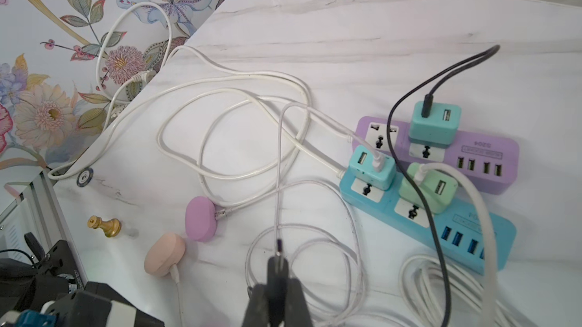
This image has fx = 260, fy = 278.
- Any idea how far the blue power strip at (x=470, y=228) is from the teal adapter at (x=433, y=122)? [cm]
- approx 10.0cm
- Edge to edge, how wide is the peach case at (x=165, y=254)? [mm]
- Best guess: 43mm.
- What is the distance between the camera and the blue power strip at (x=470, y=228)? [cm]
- Somewhere near 24.9cm.
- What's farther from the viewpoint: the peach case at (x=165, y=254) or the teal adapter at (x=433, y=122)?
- I think the peach case.
